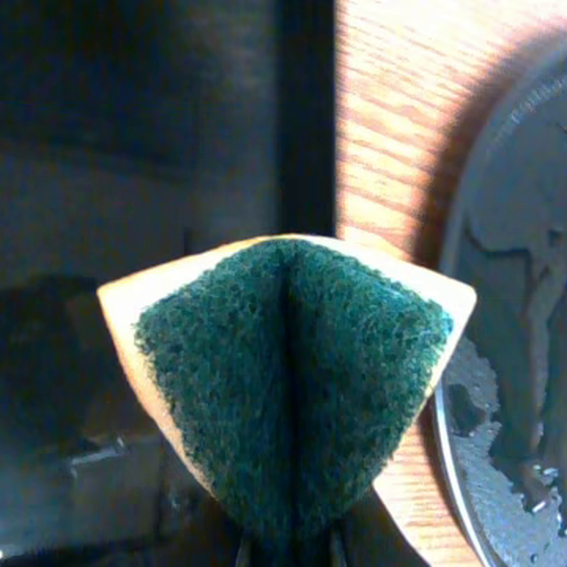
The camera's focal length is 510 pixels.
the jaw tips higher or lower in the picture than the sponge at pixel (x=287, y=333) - Lower
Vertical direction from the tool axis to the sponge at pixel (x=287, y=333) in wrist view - Up
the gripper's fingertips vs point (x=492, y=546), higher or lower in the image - Higher
